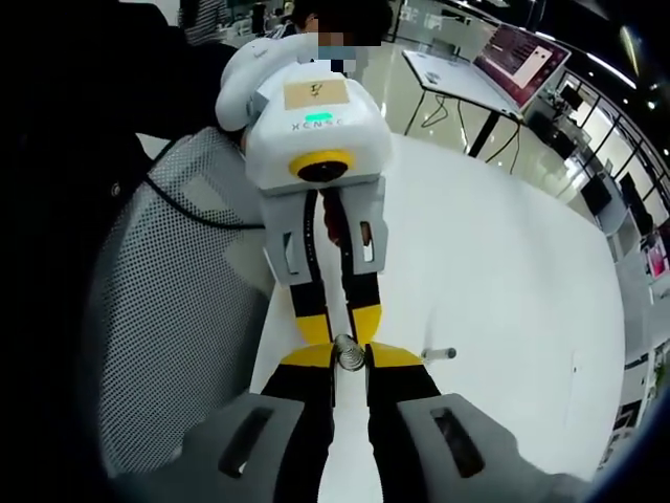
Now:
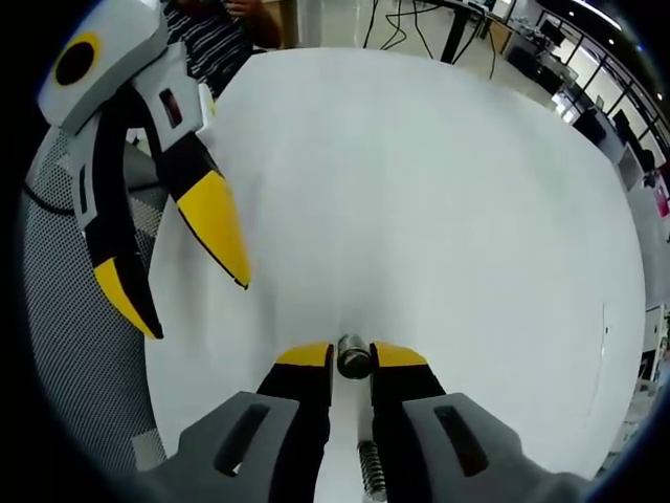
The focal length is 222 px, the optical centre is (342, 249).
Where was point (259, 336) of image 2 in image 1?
hidden
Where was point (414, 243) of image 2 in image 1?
[455, 305]
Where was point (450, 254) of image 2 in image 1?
[473, 312]
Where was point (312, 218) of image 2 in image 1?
[405, 284]
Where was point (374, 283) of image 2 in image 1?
[435, 324]
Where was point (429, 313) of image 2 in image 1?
[460, 343]
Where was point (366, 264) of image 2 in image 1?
[432, 314]
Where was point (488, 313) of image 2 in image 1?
[489, 346]
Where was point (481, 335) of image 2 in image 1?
[485, 358]
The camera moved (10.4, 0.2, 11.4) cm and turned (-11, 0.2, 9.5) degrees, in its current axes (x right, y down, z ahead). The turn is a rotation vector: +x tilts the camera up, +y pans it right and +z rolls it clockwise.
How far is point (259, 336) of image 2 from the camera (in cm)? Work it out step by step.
In image 1: hidden, so can't triangulate
Depth ~ 13.7 cm
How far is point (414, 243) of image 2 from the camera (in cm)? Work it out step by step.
In image 1: (455, 305)
Lens distortion: too large to triangulate
Depth ~ 16.0 cm
